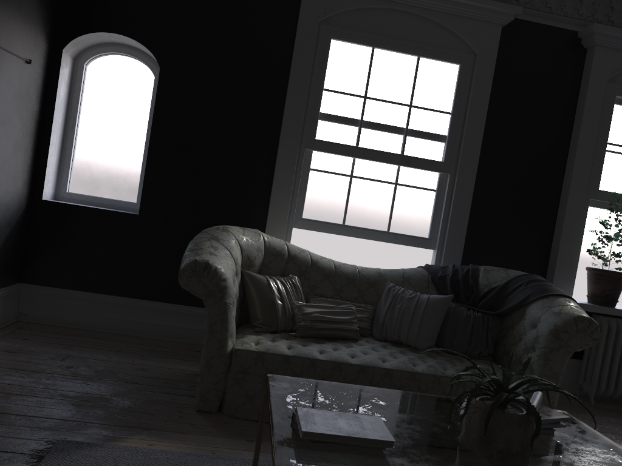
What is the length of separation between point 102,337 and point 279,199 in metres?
1.93

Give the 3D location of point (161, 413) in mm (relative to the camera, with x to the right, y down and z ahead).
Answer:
(-887, 1010, 3202)

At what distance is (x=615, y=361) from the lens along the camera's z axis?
16.4 feet

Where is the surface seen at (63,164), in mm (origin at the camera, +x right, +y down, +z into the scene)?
(-2298, -734, 4999)

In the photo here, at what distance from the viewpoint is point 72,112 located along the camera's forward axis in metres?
4.97

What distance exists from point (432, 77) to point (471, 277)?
190 cm

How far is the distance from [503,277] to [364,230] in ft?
4.30

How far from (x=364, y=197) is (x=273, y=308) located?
65.4 inches

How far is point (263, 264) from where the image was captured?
4.18 metres

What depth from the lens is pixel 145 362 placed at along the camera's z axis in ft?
13.5

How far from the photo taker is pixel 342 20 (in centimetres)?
481

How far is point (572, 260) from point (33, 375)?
4.65 meters

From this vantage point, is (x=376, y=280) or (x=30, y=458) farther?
(x=376, y=280)

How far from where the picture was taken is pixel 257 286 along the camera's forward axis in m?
3.87

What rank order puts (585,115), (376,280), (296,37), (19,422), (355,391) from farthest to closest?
1. (585,115)
2. (296,37)
3. (376,280)
4. (19,422)
5. (355,391)

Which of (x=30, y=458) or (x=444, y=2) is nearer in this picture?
(x=30, y=458)

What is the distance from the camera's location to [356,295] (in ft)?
14.2

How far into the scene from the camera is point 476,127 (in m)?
4.96

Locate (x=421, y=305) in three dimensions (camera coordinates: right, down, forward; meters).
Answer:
(0.83, 0.47, 4.07)

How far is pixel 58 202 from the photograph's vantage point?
4.73 meters

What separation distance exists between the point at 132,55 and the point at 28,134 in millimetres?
1213

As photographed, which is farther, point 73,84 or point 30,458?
point 73,84

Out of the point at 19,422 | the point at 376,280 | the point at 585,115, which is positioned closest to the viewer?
the point at 19,422
